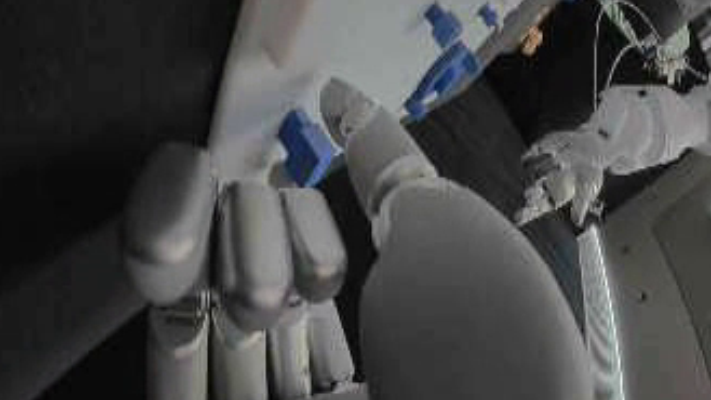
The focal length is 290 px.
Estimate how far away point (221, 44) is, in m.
0.08
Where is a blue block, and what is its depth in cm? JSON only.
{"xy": [310, 150], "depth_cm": 12.3}
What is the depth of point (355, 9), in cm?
7.7
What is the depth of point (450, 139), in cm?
139.7
